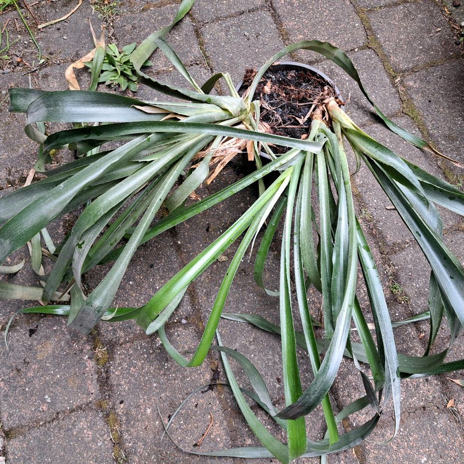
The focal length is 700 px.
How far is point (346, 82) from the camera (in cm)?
139.1
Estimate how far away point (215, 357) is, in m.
1.171
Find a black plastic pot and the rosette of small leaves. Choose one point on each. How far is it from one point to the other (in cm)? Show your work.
Black plastic pot: pixel (296, 68), depth ≈ 121.7 cm
Rosette of small leaves: pixel (119, 68), depth ≈ 134.9 cm
Difference across the image ≈ 33.2 cm
Depth difference = 134.9 - 121.7 = 13.2 cm
Straight-line distance = sqrt(difference across the image^2 + depth difference^2) = sqrt(33.2^2 + 13.2^2) = 35.7 cm
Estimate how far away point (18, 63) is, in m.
1.367
